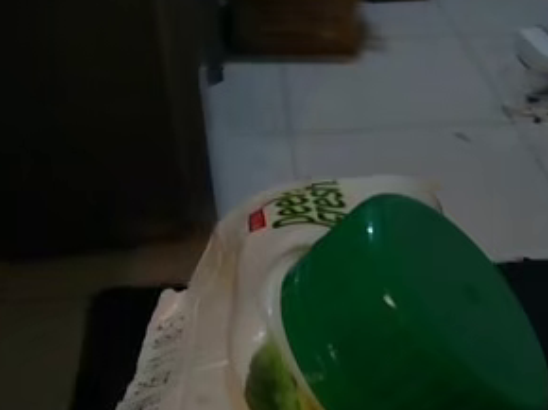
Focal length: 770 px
Camera distance of the spot at pixel (409, 282)?
[A] 12.1 cm
[B] 6.7 cm
[B] 6.7 cm
Can you tell if the spot at pixel (428, 369) is more than 3 cm away from the camera?
[A] Yes
[B] No
[A] Yes
depth of the spot at pixel (380, 333)
[A] 4.5 cm
[B] 6.5 cm
[C] 9.5 cm
[B] 6.5 cm
how far is it the spot at pixel (409, 282) to the spot at pixel (380, 333)
Answer in cm.
0.5 cm
Distance of the spot at pixel (278, 299) from the lens?
[A] 7.5 cm
[B] 12.6 cm
[A] 7.5 cm
Give me the depth of the spot at pixel (526, 403).
[A] 6.7 cm
[B] 0.6 cm
[C] 3.1 cm
[D] 1.4 cm
[A] 6.7 cm
Calculate the distance from the spot at pixel (392, 359) to the spot at pixel (291, 303). Answer in cm.
1.2 cm
